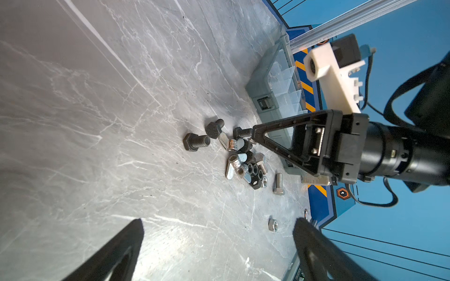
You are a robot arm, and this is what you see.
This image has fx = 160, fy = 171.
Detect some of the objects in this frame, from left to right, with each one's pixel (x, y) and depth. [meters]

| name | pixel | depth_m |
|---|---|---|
| black hex bolt | [192, 142] | 0.202 |
| black hex bolt | [213, 129] | 0.230 |
| black metal nut | [256, 183] | 0.313 |
| silver metal nut | [272, 224] | 0.361 |

